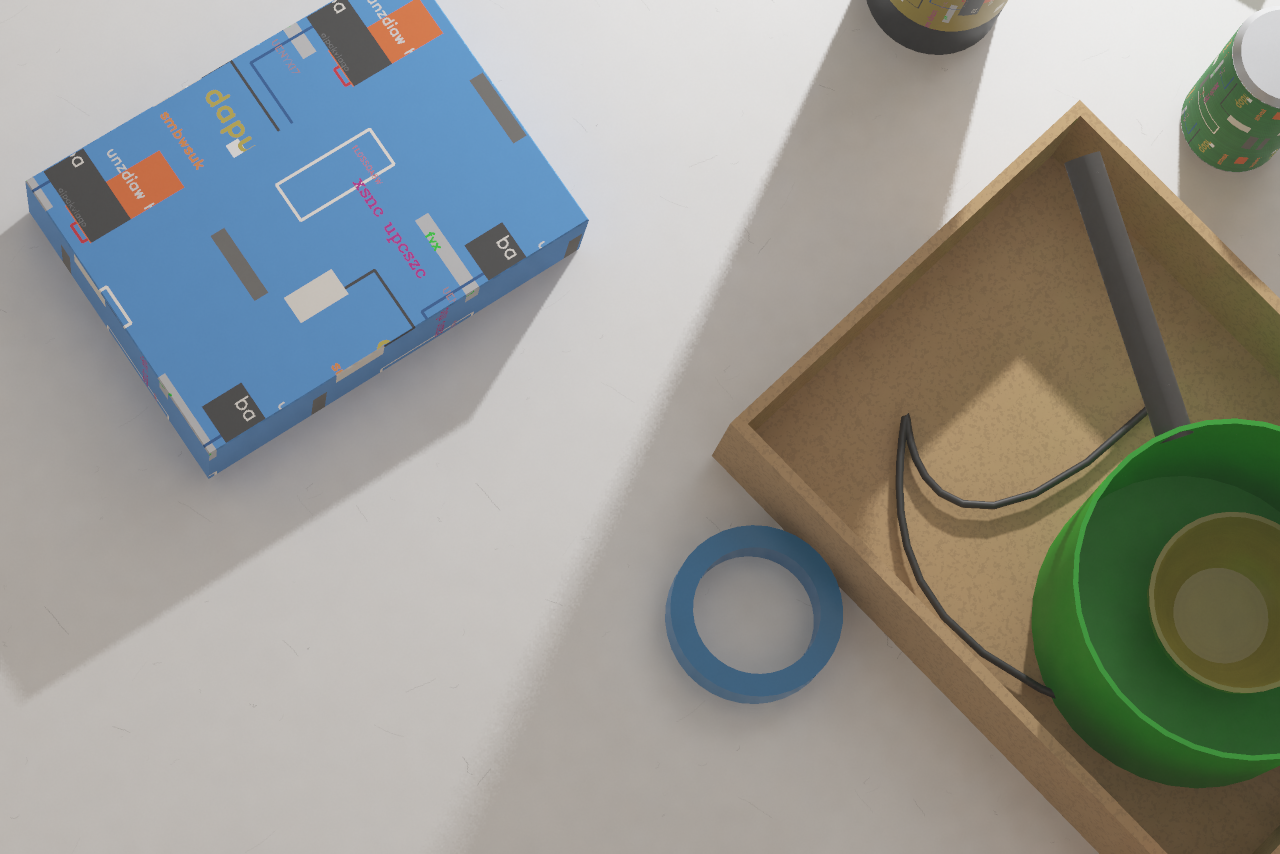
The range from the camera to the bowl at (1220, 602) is 7.0 feet.
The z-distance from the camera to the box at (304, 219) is 6.8 feet.
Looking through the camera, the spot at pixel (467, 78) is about 6.9 feet away.
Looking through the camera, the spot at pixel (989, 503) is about 6.9 feet away.
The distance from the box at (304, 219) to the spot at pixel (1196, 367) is 1.8 feet.
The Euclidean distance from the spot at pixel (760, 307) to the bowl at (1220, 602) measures 1.1 feet.
